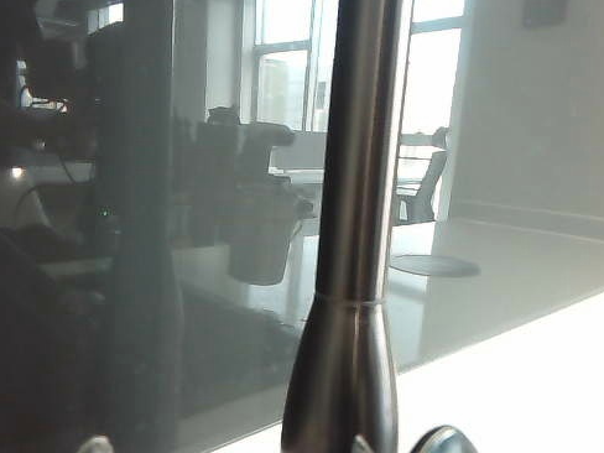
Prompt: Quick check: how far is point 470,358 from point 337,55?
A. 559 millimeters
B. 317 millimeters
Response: B. 317 millimeters

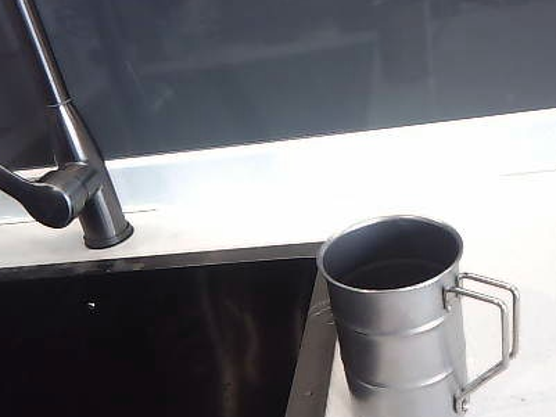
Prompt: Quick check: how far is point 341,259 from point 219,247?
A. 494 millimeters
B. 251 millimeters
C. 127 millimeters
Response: B. 251 millimeters

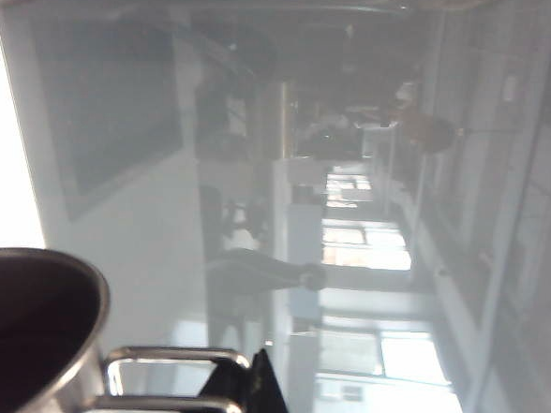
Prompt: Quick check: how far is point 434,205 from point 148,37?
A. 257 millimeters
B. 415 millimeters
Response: A. 257 millimeters

